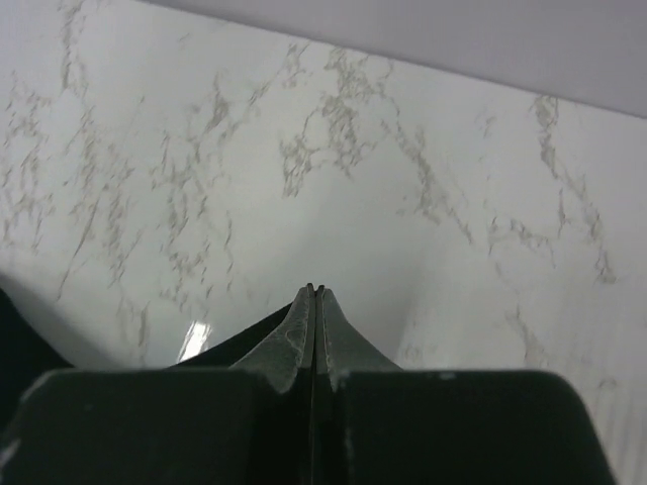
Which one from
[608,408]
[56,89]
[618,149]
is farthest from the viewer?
[56,89]

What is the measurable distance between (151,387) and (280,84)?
33.1 cm

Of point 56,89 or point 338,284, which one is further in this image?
point 56,89

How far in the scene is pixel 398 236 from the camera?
0.971 feet

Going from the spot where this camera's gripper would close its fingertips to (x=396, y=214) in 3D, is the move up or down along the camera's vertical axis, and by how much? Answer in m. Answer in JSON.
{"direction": "up", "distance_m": 0.042}

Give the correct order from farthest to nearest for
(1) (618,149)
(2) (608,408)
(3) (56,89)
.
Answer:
1. (3) (56,89)
2. (1) (618,149)
3. (2) (608,408)

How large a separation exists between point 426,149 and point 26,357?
0.346m

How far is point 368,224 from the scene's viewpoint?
30.0 centimetres

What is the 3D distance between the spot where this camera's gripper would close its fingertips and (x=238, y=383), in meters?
0.116

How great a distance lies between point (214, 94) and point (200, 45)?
51 mm

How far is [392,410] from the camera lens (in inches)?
1.26

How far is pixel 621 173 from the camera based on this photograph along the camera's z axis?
0.291 m

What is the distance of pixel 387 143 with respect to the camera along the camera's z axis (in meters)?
0.311

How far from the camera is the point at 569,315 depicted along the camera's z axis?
10.81 inches

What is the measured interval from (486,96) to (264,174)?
0.188m

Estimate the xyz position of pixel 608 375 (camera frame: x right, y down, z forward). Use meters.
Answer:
(0.194, 0.090, 0.265)

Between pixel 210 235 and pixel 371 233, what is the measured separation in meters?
0.125

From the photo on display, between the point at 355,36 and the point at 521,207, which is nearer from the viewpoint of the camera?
the point at 521,207

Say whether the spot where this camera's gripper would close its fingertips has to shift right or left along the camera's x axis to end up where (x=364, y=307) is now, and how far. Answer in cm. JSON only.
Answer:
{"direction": "right", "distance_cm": 3.3}

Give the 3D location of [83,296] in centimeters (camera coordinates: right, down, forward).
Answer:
(-18.7, 4.2, 30.8)

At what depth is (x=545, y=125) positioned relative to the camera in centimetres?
30.3

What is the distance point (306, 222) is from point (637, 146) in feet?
0.839

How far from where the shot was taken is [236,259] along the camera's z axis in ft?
0.995

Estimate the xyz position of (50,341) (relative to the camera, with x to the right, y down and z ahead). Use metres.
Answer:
(-0.211, 0.076, 0.303)

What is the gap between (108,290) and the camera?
12.09 inches

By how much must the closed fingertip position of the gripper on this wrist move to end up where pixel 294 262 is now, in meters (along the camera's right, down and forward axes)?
(-0.018, -0.007, 0.150)
